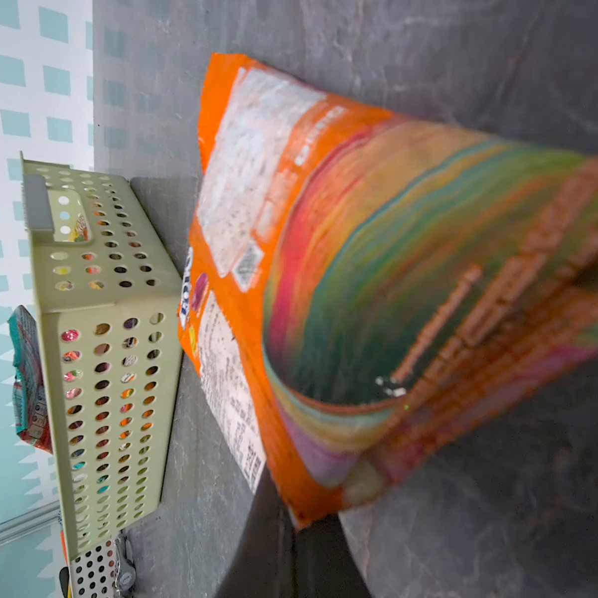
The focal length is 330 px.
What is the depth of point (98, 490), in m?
0.277
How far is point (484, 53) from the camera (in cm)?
7.5
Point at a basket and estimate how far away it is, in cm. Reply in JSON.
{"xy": [104, 272], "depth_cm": 20.7}
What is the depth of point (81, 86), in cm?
47.8
